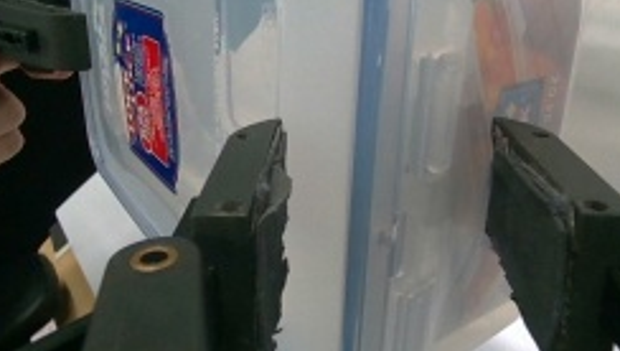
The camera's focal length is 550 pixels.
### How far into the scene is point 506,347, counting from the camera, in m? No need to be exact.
About 0.27 m from the camera.

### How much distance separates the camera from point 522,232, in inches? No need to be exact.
Approximately 3 in.

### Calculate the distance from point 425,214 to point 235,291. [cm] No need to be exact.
Just about 4 cm.

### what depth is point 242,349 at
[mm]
Around 76 mm.

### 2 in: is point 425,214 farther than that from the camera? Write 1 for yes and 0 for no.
1

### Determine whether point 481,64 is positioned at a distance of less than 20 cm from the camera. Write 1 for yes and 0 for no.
1

